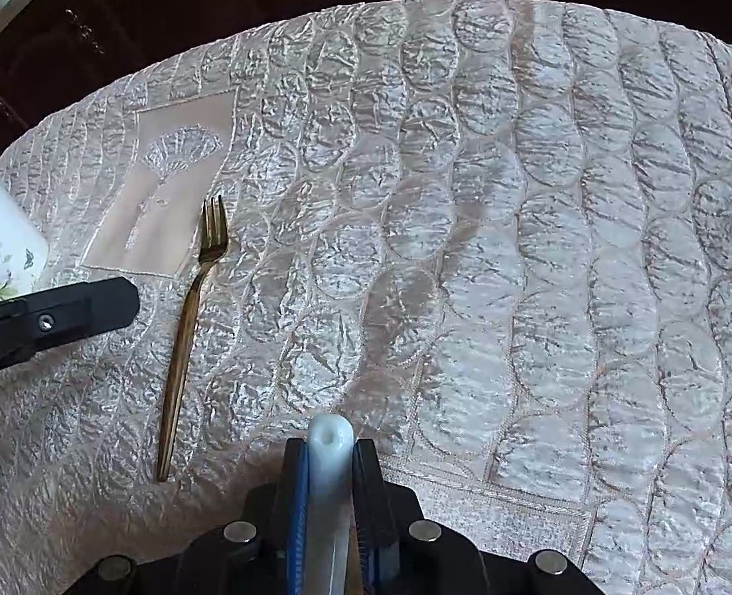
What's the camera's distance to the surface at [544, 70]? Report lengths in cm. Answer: 16.6 centimeters
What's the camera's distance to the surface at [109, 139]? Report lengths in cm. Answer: 27.1 centimeters
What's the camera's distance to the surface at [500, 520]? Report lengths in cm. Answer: 10.6 centimeters
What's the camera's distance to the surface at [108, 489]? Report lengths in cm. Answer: 14.1 centimeters
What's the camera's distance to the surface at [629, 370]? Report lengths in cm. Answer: 11.9 centimeters
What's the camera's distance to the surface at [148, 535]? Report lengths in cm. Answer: 12.7 centimeters
